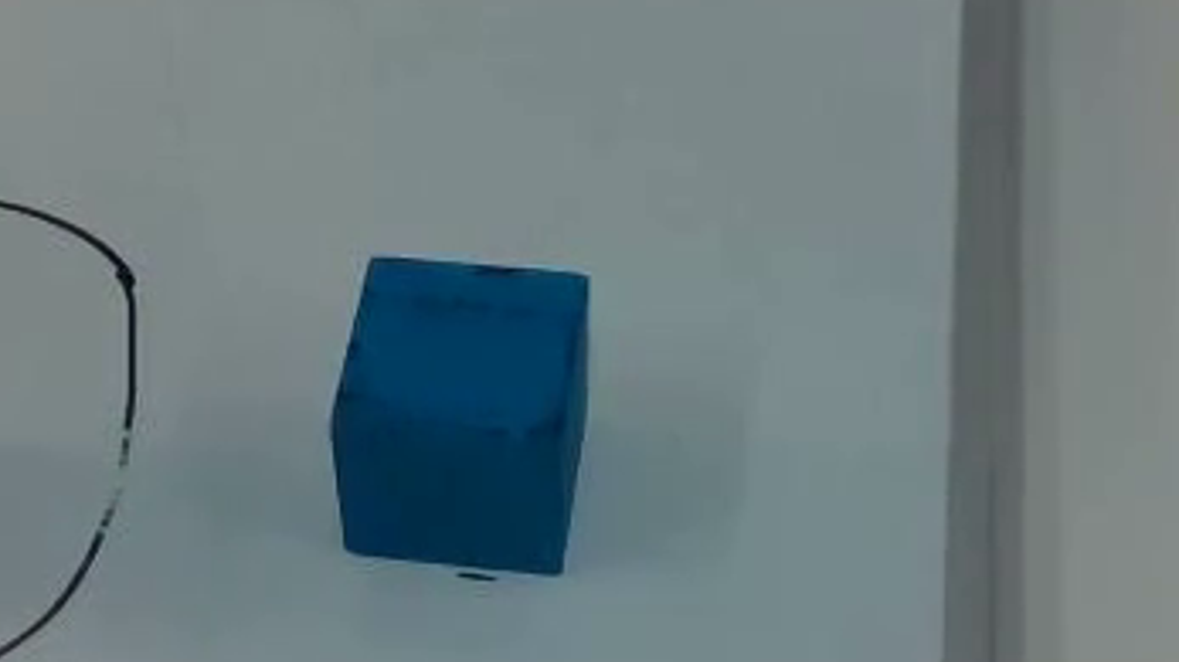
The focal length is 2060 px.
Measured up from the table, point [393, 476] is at 0.037 m.
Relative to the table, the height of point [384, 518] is 0.021 m.
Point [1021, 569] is 0.000 m above the table.
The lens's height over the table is 0.385 m.
